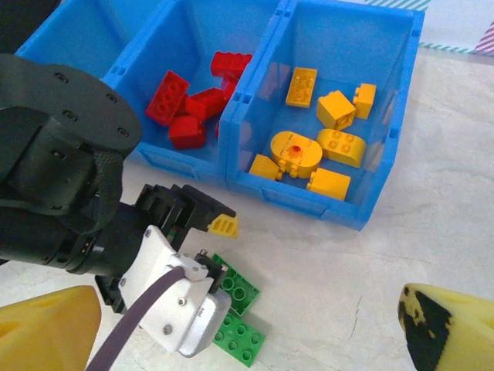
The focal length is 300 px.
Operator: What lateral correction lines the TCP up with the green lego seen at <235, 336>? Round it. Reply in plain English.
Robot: Measured sideways from the fingers, the position of the green lego seen at <235, 336> is 1 cm left.
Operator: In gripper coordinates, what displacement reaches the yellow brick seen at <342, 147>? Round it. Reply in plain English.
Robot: The hand-frame displacement from the fingertips to the yellow brick seen at <342, 147> is 12 cm right, 5 cm down and 28 cm forward.
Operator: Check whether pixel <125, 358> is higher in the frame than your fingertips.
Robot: No.
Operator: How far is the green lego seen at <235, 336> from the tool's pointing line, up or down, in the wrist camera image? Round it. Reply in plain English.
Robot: In the end effector frame, the vertical misalignment between the approach axis and the green lego seen at <235, 336> is 19 cm down.
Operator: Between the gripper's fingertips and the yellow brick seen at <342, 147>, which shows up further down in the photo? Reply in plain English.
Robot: The gripper's fingertips are further down in the photo.
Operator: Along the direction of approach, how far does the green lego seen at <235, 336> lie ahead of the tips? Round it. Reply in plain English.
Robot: The gripper's remaining advance to be level with the green lego seen at <235, 336> is 13 cm.
